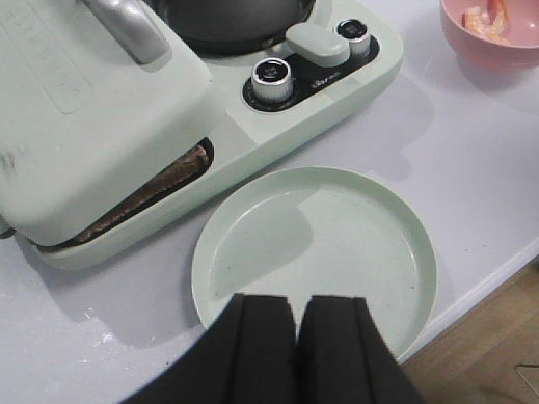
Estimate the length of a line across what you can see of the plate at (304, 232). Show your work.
Actual size: about 18.2 cm
Edges: (201, 236), (437, 275)
Size in pixels = sqrt((437 - 201)^2 + (275 - 236)^2) = 239 px
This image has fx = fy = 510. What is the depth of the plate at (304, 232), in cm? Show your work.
Depth = focal length * actual size / size in pixels = 510 * 18.2 / 239 = 38.8 cm
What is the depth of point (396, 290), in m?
0.385
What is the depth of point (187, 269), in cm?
40.4
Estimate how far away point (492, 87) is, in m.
0.502
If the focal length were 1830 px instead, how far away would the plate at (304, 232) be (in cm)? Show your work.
Depth = focal length * actual size / size in pixels = 1830 * 18.2 / 239 = 139.4 cm
